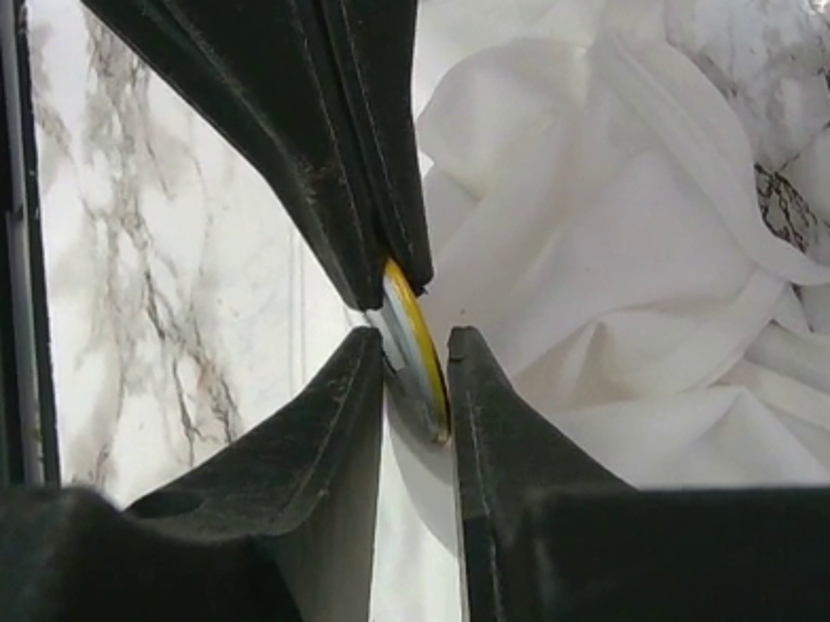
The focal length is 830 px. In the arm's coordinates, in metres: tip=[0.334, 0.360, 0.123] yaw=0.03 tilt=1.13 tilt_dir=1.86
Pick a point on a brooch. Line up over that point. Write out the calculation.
Brooch: at (407, 324)
Where the gripper would land: (603, 365)
Error right in the image ≈ 0.006 m (as if seen from straight overhead; perspective puts the point's pixel left of the landing spot)
Error up in the image ≈ 0.003 m
Image right, in the arm's axes = (cos(yaw), sin(yaw)) = (cos(0.03), sin(0.03)) = (1.000, 0.030)
Image up, in the arm's axes = (-sin(yaw), cos(yaw)) = (-0.030, 1.000)
Move = error right * image right + error up * image up = 0.006 * (1.000, 0.030) + 0.003 * (-0.030, 1.000) = (0.006, 0.003) m
Goal = tip + move = (0.334, 0.360) + (0.006, 0.003) = (0.340, 0.363) m
Distance to move = sqrt(0.006^2 + 0.003^2) = 0.007 m
Lined up before moving (within 0.02 m)? 0.007 < 0.02, so yes
